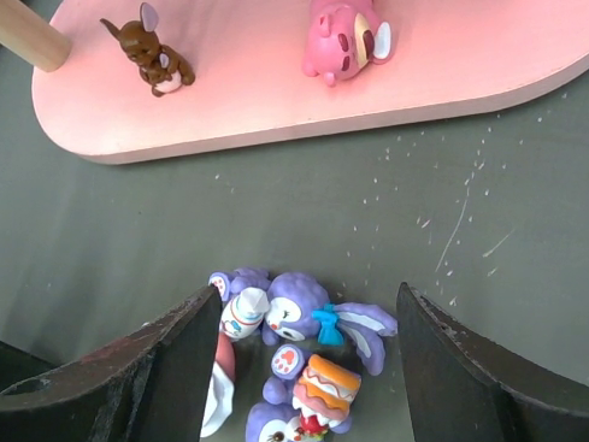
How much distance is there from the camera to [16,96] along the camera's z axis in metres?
0.41

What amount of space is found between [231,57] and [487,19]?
5.62 inches

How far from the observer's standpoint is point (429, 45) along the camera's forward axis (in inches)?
9.18

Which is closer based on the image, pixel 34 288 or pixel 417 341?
pixel 417 341

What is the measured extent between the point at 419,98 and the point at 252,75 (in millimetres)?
99

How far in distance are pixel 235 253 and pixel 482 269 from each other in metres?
0.14

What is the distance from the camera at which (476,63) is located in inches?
8.68

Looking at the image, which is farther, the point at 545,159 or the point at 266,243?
the point at 266,243

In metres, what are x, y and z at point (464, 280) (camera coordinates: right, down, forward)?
(0.081, 0.028, 0.220)

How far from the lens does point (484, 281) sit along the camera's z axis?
0.709ft

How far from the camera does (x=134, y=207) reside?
31.8 centimetres

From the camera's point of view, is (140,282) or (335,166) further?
(140,282)

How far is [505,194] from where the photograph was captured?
0.736 ft

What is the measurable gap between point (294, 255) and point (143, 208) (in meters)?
0.12

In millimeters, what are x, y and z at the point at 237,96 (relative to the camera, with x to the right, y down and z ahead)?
(-32, -71, 273)

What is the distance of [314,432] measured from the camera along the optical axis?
19.7 cm

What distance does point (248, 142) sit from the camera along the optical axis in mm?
275
